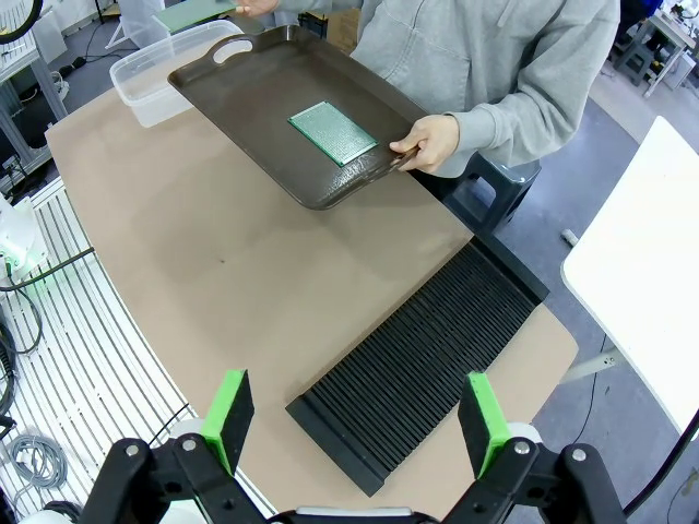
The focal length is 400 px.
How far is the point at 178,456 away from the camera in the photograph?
0.09 metres

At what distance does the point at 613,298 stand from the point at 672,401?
291 mm

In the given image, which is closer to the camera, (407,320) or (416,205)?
(407,320)

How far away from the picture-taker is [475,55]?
1.964 ft

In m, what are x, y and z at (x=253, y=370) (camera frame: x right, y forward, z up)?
(-0.151, 0.594, -0.157)

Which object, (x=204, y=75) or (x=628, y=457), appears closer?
(x=204, y=75)

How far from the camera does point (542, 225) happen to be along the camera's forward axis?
1866mm

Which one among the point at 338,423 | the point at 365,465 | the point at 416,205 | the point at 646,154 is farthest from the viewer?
the point at 646,154

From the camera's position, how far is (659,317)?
727 mm

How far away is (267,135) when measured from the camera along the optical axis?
1.880 ft

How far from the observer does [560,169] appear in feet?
6.82

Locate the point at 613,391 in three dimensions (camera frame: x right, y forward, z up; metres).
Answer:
(1.274, 1.535, -0.581)

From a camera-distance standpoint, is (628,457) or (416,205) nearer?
(416,205)

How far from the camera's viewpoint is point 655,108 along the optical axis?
8.807 feet

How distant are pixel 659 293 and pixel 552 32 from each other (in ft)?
2.20

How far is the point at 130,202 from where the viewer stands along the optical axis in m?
0.69

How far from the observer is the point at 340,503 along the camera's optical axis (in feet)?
1.72

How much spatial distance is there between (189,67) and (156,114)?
8.44 inches

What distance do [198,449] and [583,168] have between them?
263.5 cm

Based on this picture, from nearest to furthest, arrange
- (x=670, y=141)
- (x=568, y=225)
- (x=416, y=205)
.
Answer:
(x=416, y=205)
(x=670, y=141)
(x=568, y=225)

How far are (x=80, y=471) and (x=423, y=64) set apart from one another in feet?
3.42

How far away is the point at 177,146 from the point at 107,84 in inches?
69.19

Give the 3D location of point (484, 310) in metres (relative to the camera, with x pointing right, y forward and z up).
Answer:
(0.240, 0.669, -0.070)
